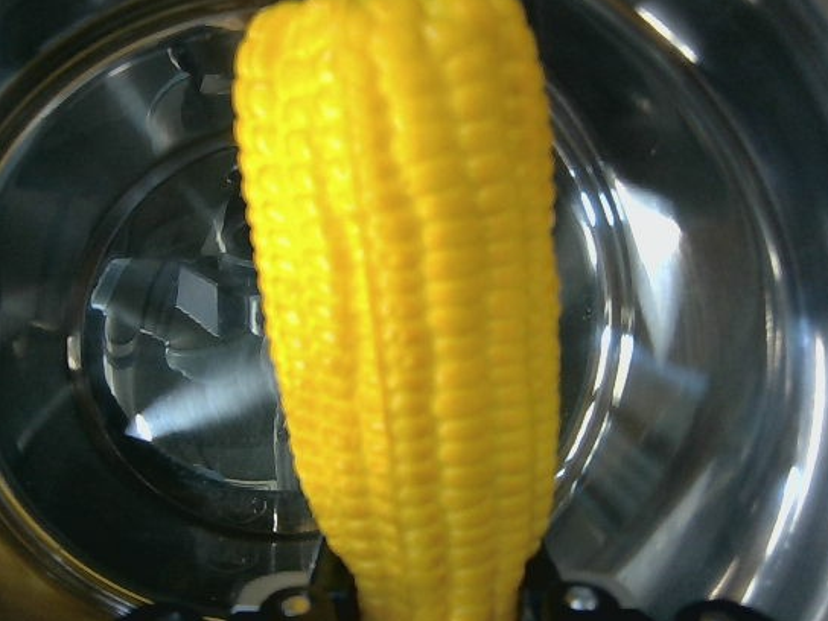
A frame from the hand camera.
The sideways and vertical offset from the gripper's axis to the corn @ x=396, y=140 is 0.008 m to the left and 0.084 m up.
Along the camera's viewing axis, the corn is 0.096 m out.
